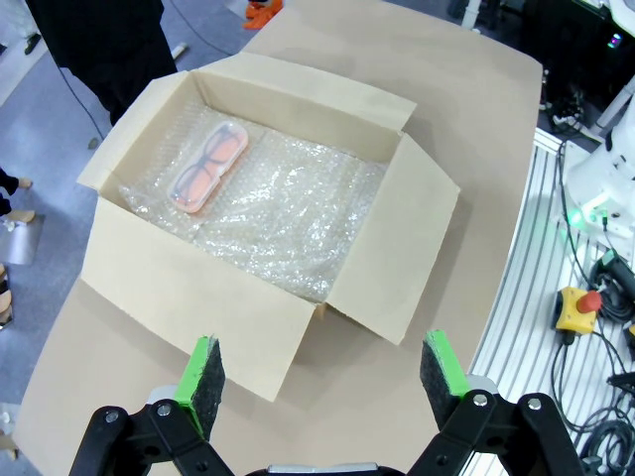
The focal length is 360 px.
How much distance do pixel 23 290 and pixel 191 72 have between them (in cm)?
156.0

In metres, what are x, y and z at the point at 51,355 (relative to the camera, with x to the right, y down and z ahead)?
(-0.435, 0.183, 0.454)

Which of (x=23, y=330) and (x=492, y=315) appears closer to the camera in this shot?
(x=492, y=315)

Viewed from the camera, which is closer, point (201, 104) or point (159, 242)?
point (159, 242)

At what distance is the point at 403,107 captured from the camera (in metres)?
0.520

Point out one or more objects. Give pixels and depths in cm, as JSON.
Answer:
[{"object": "wrap", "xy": [287, 213], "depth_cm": 51.1}]

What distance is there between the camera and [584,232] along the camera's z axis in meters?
0.662

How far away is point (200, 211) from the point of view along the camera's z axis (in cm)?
51.7

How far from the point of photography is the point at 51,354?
1.493 feet

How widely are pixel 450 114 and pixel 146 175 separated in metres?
0.529

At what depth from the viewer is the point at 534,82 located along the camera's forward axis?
629 millimetres

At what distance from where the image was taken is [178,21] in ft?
6.890

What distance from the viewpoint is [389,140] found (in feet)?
1.573

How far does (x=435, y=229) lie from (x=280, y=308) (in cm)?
22.5

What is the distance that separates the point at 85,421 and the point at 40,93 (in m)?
2.563

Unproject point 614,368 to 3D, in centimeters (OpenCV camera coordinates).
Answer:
(63.5, 26.7, 54.3)

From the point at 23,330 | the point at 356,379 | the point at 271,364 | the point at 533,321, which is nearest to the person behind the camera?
the point at 271,364

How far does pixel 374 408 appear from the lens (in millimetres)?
430
